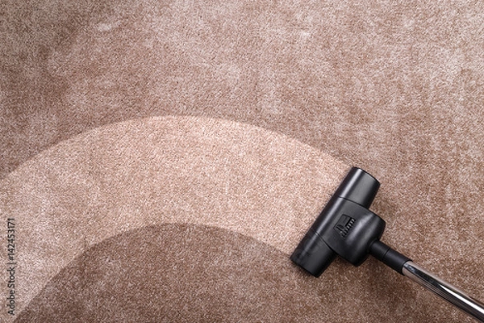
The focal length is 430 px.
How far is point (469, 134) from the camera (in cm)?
108.8
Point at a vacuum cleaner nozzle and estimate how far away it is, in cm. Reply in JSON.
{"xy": [347, 228], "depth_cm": 98.3}
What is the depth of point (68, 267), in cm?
105.9
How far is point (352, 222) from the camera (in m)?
0.98
